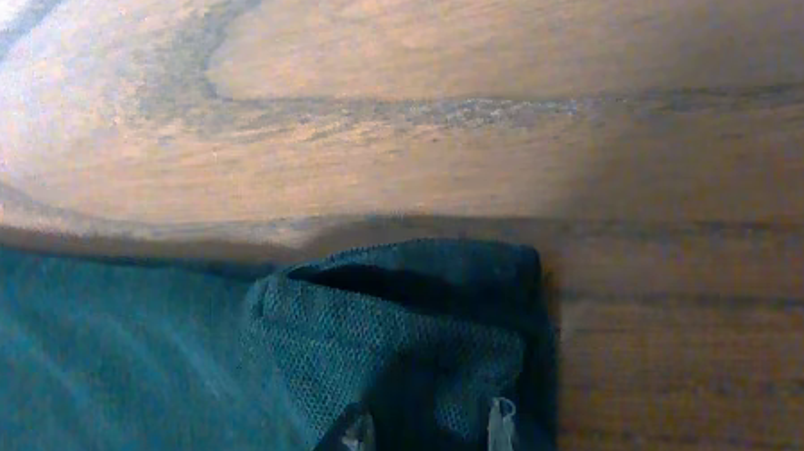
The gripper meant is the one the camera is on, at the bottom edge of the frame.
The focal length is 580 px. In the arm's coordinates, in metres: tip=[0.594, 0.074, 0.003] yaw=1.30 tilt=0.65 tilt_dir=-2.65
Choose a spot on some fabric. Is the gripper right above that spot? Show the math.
Fabric: at (104, 398)
Going straight down, the gripper lands at: (442, 437)
Offset right in the image ≈ -0.097 m
Offset up in the image ≈ -0.006 m (measured in the arm's xy plane; from this camera angle, the point appears above the landing spot)
Image right, in the arm's axes = (cos(yaw), sin(yaw)) = (cos(1.30), sin(1.30)) = (0.267, 0.964)
Image up, in the arm's axes = (-sin(yaw), cos(yaw)) = (-0.964, 0.267)
Move = offset right * image right + offset up * image up = -0.097 * (0.267, 0.964) + (-0.006) * (-0.964, 0.267) = (-0.020, -0.095) m
Target = tip + move = (0.594, 0.074) + (-0.020, -0.095) = (0.574, -0.021) m
Distance to move = sqrt((-0.020)^2 + (-0.095)^2) = 0.097 m
Lined up (within 0.02 m)? 0.097 >= 0.02, so no
